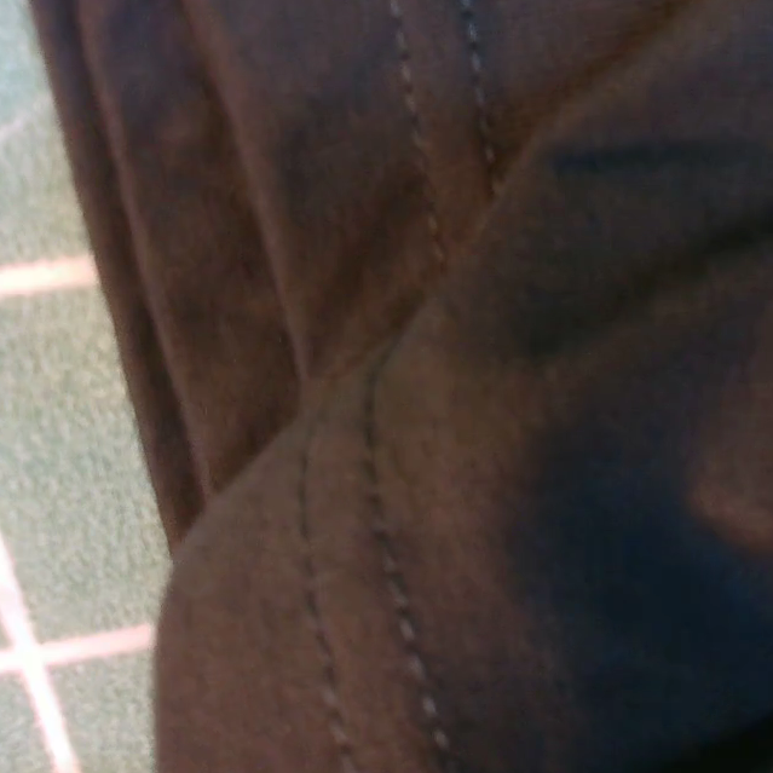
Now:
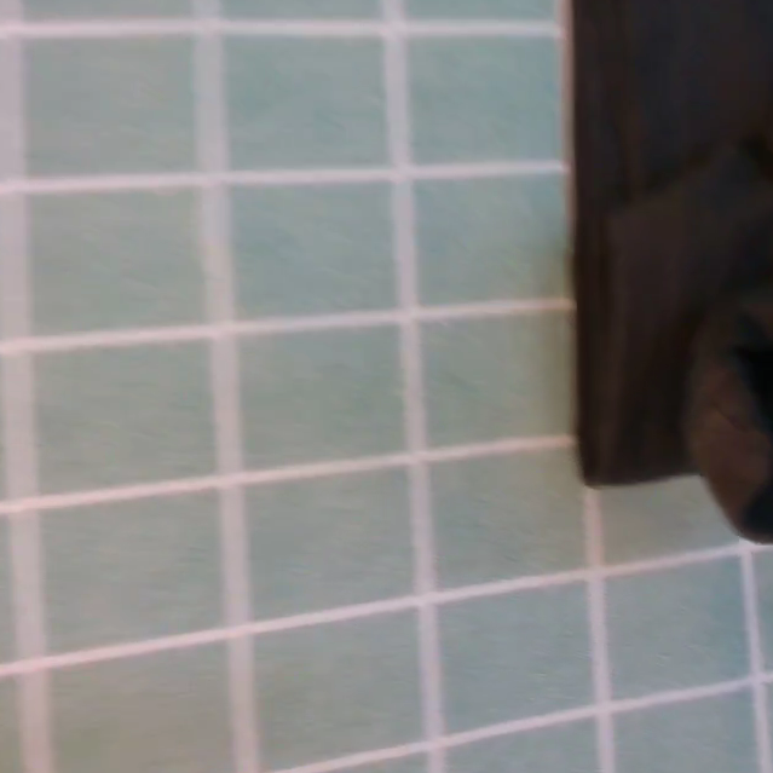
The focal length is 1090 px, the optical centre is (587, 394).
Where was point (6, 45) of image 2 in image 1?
out of view
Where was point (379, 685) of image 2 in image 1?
out of view
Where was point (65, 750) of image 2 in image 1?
out of view
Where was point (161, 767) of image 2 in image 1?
out of view
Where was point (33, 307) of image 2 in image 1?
out of view
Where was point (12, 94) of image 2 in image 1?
out of view
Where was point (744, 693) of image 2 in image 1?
out of view
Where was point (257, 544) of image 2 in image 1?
out of view
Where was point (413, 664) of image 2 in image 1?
out of view
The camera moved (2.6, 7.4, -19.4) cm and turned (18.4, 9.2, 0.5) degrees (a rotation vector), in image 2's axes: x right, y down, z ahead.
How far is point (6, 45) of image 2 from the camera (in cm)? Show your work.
Same point in image 1: out of view, so can't triangulate
Depth by eye ≈ 27.0 cm
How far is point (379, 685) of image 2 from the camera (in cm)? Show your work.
Same point in image 1: out of view, so can't triangulate
Depth by eye ≈ 29.3 cm
